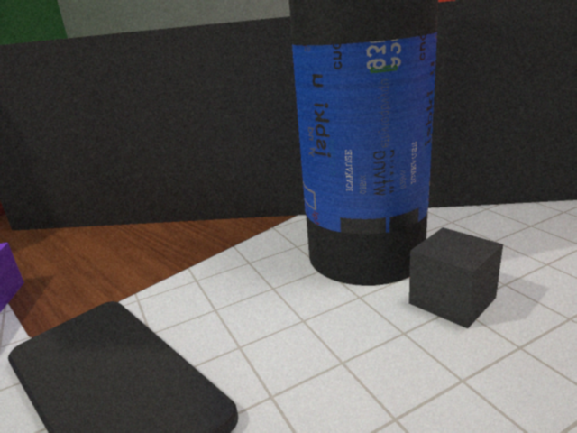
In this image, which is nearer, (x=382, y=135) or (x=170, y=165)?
(x=382, y=135)

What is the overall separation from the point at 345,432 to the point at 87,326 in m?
0.170

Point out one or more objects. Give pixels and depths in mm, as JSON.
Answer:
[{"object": "phone", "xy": [116, 379], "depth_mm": 227}, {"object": "block", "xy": [454, 275], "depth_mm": 243}]

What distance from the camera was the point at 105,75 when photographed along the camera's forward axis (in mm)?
367

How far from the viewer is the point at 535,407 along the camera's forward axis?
199mm

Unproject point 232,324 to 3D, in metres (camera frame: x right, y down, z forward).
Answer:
(-0.035, 0.067, 0.272)

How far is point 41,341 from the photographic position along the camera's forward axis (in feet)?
0.855

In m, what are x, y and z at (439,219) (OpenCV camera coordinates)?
(0.131, 0.003, 0.378)

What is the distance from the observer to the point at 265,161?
39.0 centimetres

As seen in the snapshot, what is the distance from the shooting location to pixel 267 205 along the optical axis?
408 mm

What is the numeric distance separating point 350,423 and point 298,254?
6.28 inches

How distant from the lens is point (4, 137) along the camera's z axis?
0.396m

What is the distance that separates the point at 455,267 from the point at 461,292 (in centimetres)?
1.6

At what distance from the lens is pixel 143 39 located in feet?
1.156

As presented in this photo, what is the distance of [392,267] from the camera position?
0.292 m

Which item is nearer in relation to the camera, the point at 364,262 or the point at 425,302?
the point at 425,302

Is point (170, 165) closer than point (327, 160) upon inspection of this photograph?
No

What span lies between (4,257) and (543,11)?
17.32 inches
